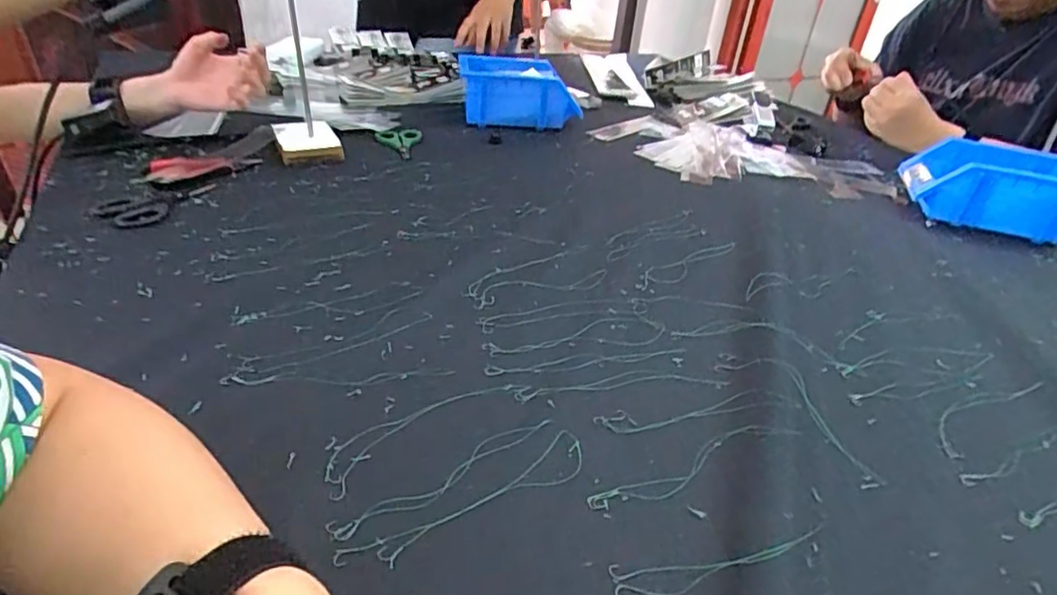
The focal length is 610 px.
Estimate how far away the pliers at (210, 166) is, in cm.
67.4
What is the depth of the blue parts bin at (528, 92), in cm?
93.8
